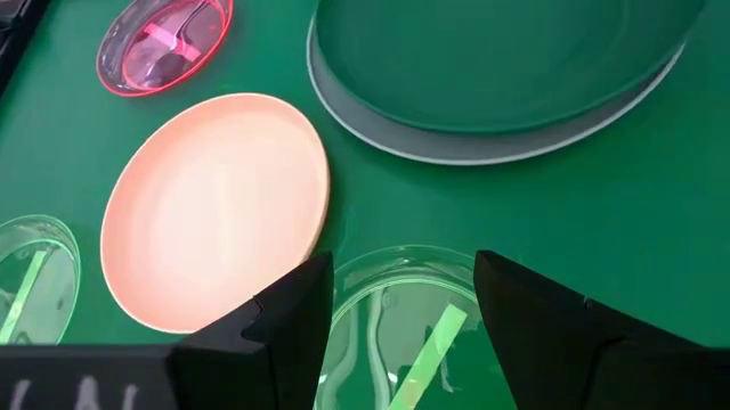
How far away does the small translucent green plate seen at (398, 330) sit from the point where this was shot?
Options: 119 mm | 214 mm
214 mm
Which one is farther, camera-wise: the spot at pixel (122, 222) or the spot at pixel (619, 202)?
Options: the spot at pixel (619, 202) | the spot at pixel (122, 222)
the spot at pixel (122, 222)
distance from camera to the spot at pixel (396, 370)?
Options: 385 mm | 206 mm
206 mm
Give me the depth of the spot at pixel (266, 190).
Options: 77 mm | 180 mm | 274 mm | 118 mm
274 mm
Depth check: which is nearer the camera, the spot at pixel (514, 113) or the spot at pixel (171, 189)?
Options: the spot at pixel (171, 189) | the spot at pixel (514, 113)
the spot at pixel (514, 113)
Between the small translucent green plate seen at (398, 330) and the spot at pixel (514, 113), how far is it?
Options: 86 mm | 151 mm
151 mm
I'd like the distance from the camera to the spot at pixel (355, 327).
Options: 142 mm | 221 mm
221 mm
